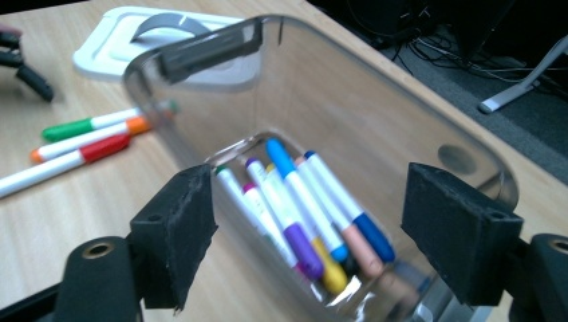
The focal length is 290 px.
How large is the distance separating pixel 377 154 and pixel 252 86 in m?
0.141

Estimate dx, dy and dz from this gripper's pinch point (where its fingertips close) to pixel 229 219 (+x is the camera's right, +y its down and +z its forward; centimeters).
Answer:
(-3.5, 2.2, 2.9)

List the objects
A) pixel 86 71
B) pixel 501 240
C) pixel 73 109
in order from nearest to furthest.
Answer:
pixel 501 240, pixel 73 109, pixel 86 71

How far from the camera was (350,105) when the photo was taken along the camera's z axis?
0.861ft

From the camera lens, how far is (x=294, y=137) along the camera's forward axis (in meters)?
0.343

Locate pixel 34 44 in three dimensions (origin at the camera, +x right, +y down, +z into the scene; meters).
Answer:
(-0.340, -0.158, 0.394)

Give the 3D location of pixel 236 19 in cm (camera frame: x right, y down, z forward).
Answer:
(-7.7, -23.2, 47.5)

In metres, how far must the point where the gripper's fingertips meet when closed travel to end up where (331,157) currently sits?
0.207

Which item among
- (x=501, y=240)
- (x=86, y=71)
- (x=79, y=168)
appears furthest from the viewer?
(x=86, y=71)

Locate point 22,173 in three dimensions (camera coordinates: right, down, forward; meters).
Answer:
(-0.241, 0.012, 0.267)

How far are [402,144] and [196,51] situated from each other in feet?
0.600

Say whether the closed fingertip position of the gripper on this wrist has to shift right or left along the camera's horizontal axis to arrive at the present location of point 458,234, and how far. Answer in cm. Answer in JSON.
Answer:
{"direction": "right", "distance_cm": 3.5}

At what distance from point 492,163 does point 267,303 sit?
194 mm

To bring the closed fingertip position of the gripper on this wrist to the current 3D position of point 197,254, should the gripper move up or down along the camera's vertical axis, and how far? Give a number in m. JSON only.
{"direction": "down", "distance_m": 0.019}

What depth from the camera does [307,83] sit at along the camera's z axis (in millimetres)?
286

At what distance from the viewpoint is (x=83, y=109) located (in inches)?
13.31

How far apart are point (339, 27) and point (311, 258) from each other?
17.02 inches

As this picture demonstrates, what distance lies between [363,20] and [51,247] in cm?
177.9

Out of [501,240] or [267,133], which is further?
[267,133]

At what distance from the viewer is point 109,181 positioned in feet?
0.939

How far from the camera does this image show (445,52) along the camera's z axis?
1787mm

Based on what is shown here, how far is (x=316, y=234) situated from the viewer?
0.255 metres

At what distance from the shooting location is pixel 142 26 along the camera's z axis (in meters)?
0.389

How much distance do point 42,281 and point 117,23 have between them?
1.197ft

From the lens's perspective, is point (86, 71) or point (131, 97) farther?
point (86, 71)

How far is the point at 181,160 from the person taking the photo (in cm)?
15.8
